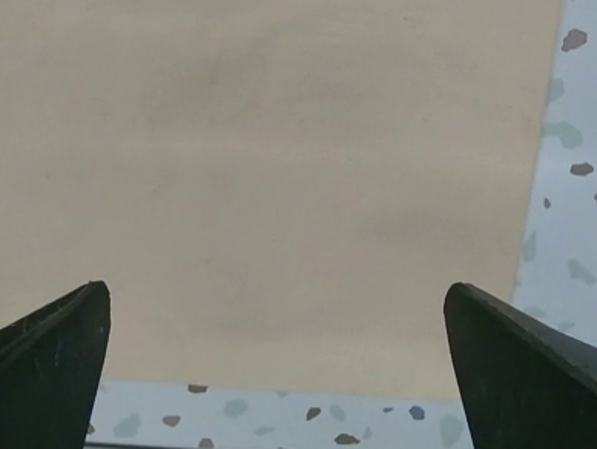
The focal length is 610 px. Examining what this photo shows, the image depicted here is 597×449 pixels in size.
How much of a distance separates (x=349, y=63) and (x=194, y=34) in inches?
2.70

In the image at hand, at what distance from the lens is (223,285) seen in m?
0.302

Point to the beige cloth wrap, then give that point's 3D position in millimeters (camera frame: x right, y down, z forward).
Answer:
[163,79], at (-60, -65, 268)

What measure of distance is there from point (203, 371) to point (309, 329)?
6.2 centimetres

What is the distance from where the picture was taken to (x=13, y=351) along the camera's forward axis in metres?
0.098

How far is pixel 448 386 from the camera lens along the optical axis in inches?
12.55

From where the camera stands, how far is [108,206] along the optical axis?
290mm

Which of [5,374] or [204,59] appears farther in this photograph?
[204,59]

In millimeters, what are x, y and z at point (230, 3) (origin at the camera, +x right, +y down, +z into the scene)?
(-29, -94, 257)

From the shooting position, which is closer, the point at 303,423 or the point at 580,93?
the point at 580,93

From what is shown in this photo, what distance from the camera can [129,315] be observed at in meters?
0.309

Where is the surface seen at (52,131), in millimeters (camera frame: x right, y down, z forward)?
(-115, -43, 278)

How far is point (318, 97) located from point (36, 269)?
0.166m

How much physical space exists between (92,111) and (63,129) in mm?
17

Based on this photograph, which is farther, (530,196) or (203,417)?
(203,417)

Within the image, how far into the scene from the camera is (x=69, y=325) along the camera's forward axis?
0.120 meters

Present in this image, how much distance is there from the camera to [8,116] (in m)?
0.276

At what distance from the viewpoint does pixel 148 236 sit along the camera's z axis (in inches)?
11.58
